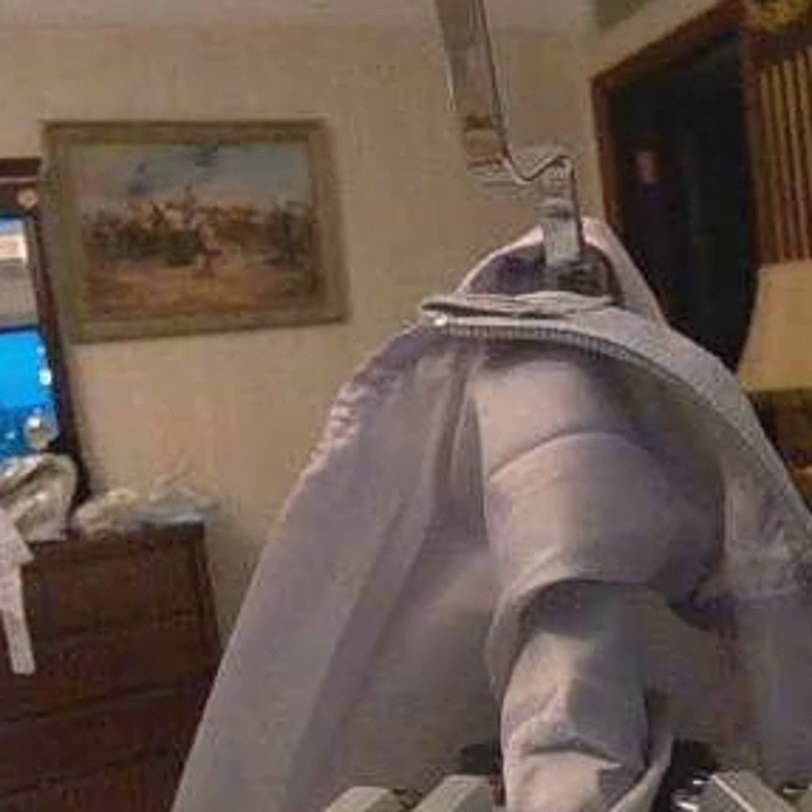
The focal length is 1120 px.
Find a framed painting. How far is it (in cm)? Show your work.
Pixel: (188, 227)
Endpoints: (50, 233), (335, 210)
Span in pixels = sqrt((335 - 50)^2 + (233 - 210)^2) = 286 px
Physical span ≈ 84.2 cm
Depth = focal length * physical span / span in pixels = 1120 * 84.2 / 286 = 329.7 cm
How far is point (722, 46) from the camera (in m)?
3.236
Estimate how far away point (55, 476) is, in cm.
283.8
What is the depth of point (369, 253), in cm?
356.6
